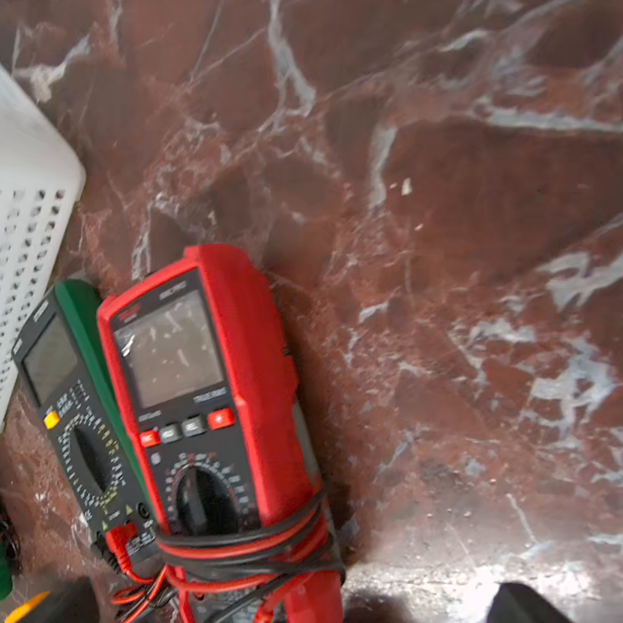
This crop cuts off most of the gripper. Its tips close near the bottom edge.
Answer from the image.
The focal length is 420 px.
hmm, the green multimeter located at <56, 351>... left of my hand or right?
left

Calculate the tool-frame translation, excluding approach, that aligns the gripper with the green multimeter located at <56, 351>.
left by 15.5 cm, then down by 3.0 cm

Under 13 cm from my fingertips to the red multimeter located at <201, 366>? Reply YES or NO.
YES

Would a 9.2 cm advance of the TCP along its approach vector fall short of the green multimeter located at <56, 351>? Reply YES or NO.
YES

